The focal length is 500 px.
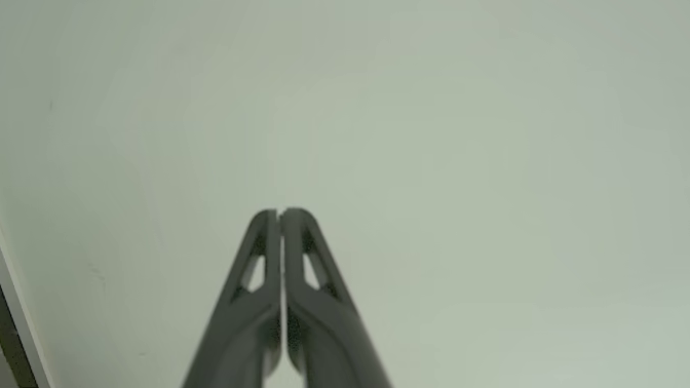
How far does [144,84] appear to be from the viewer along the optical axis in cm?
61.0

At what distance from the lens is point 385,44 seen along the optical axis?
0.620m

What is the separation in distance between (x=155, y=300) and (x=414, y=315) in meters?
0.435

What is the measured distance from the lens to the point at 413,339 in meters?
0.895

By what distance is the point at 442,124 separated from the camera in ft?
2.249

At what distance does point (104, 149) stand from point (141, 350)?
1.334ft

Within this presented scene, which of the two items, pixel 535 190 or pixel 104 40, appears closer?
pixel 104 40

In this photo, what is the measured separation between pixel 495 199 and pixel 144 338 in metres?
0.626

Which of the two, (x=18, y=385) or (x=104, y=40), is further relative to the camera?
(x=18, y=385)

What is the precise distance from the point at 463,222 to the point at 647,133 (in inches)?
10.36

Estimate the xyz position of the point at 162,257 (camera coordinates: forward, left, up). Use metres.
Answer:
(0.756, 0.285, -0.100)

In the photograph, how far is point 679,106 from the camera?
69.9 centimetres

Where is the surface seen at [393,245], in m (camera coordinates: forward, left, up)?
(0.784, -0.073, -0.079)

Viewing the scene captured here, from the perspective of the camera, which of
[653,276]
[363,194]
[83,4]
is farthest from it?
[653,276]

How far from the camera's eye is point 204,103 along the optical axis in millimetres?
633

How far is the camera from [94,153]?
653 mm

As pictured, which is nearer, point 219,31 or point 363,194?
point 219,31

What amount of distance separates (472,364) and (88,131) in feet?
2.496

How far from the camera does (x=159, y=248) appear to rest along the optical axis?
2.458 feet

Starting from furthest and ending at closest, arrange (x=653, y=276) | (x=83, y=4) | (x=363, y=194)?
(x=653, y=276), (x=363, y=194), (x=83, y=4)

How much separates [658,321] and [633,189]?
0.296 metres

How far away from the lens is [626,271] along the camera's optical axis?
846 mm

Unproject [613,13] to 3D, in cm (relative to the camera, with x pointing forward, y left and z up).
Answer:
(62.9, -31.5, 21.4)
